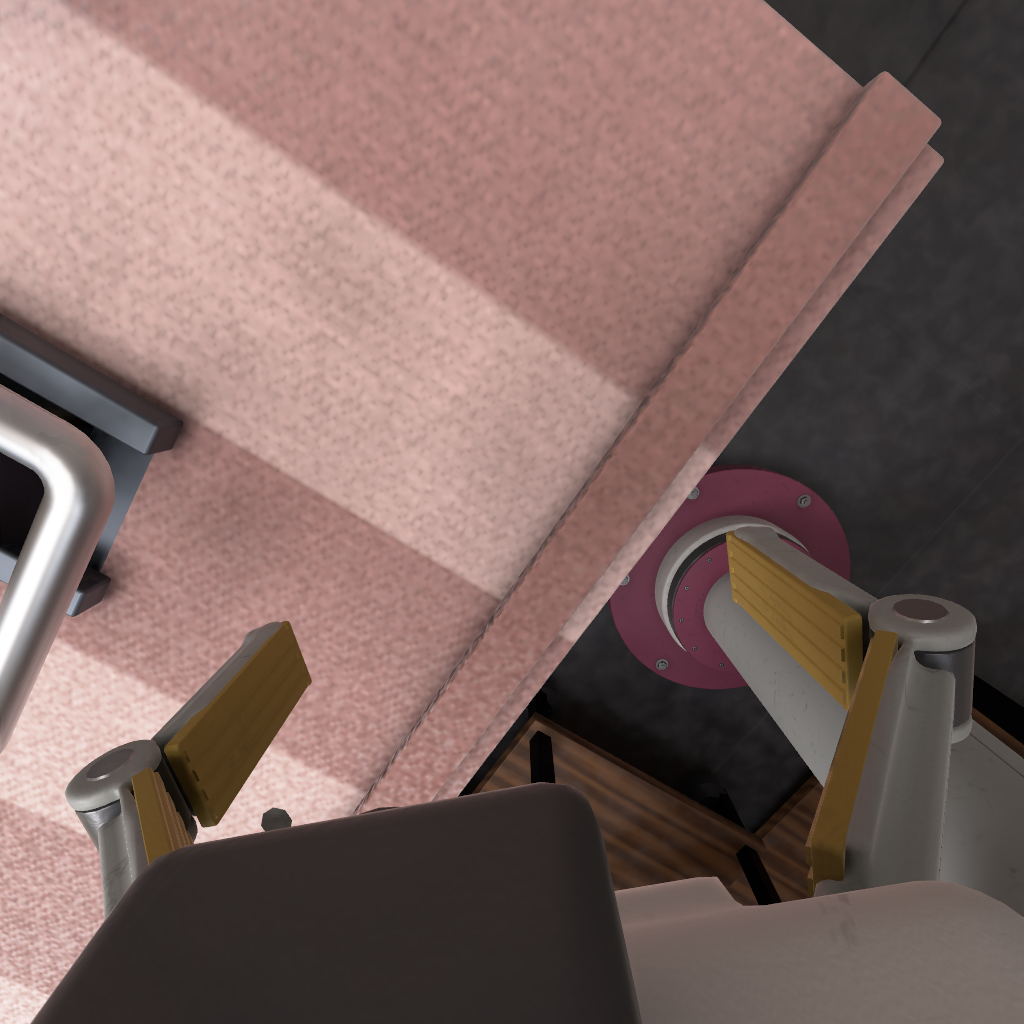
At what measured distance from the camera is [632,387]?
223 mm

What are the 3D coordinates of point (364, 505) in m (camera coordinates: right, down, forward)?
(-0.069, -0.003, 0.239)

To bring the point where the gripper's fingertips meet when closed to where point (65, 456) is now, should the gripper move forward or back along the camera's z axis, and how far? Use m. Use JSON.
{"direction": "back", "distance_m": 0.029}

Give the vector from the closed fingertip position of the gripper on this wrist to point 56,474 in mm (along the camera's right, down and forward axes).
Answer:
(-125, -42, -30)

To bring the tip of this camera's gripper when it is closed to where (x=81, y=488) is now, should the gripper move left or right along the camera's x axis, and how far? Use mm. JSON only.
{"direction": "left", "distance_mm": 120}

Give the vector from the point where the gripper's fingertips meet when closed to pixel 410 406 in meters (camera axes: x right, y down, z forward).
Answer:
(-0.044, -0.079, 0.056)

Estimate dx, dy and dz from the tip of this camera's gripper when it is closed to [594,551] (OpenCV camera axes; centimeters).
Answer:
(3.8, -1.4, 6.2)

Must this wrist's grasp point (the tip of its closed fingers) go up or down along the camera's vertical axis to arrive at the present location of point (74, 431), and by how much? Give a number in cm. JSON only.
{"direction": "up", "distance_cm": 5.5}

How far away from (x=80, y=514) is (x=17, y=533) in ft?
0.39

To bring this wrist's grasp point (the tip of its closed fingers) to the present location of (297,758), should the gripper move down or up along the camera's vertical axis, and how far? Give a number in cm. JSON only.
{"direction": "down", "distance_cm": 10.3}

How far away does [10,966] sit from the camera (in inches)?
12.72

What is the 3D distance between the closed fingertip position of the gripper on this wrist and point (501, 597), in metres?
0.08

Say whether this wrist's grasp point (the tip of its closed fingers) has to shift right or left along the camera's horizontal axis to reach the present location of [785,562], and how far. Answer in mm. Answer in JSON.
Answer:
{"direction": "right", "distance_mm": 72}

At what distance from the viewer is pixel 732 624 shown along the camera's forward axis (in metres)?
0.82

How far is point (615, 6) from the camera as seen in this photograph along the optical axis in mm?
186

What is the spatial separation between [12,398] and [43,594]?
0.187 ft

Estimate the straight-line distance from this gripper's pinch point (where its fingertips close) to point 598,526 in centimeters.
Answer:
7.5

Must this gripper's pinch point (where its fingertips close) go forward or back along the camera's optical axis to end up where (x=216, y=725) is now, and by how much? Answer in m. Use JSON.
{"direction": "back", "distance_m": 0.043}

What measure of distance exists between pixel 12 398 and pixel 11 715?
0.11 meters

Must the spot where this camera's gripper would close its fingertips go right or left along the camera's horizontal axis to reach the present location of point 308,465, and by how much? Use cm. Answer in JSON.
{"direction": "left", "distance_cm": 9.3}
